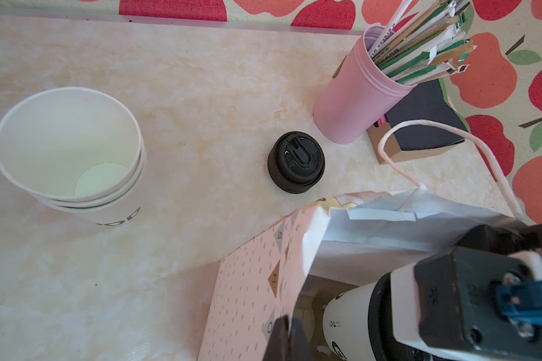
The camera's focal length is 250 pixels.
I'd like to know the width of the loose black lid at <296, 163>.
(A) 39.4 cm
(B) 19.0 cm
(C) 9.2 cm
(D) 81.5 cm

C

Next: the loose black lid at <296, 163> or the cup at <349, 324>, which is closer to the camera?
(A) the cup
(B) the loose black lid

A

